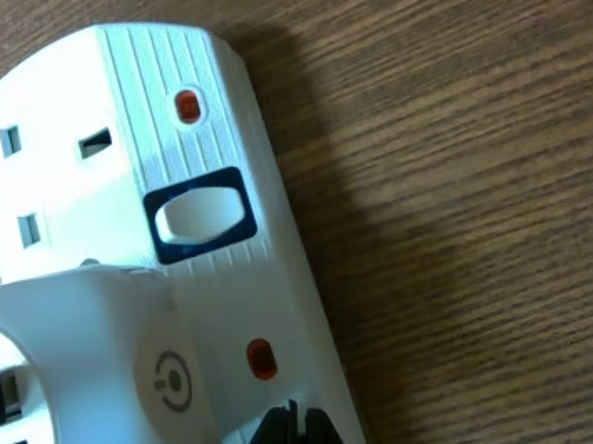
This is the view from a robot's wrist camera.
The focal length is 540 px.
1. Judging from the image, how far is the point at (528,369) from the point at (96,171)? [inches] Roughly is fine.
approx. 4 inches
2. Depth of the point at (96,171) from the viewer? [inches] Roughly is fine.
approx. 5 inches
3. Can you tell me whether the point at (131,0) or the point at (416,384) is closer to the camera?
the point at (416,384)
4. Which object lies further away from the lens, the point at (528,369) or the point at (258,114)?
the point at (258,114)
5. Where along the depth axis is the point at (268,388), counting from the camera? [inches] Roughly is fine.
approx. 4 inches
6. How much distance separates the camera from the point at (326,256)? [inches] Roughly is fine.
approx. 5 inches
